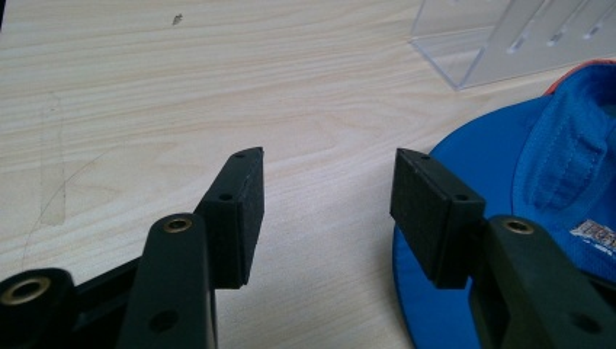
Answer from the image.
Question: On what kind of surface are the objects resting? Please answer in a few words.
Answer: A light wood-grain tabletop

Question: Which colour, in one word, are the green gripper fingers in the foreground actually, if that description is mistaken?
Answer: Black

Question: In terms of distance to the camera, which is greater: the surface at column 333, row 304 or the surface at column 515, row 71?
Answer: the surface at column 515, row 71

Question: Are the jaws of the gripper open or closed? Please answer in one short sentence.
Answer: The jaws of the gripper are open.

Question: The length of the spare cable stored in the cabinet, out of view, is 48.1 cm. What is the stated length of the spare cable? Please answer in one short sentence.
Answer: The stated length of the spare cable is 48.1 cm.

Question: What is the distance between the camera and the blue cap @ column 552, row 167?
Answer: ~0.153 m

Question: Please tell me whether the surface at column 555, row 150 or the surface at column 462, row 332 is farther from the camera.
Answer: the surface at column 555, row 150

